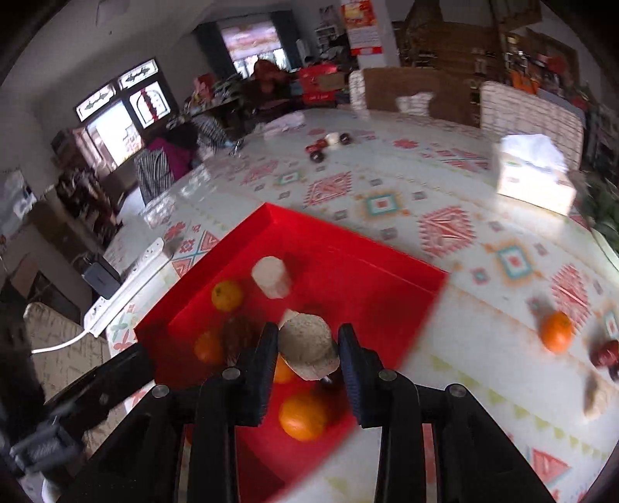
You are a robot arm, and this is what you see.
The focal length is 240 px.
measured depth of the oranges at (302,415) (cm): 13
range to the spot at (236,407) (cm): 7
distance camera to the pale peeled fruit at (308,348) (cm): 11
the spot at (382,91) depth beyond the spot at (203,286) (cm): 39
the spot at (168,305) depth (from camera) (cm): 25
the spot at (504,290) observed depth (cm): 17
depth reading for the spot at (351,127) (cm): 52
